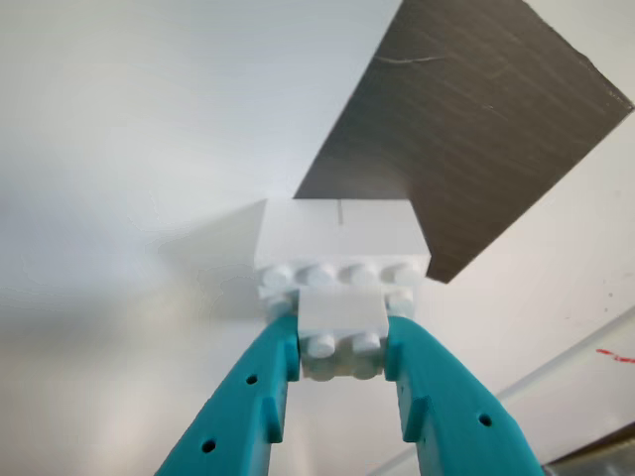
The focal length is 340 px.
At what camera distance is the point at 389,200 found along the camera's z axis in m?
0.075

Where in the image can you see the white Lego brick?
[342,260]

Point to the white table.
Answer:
(130, 130)

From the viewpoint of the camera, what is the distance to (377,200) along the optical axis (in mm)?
75
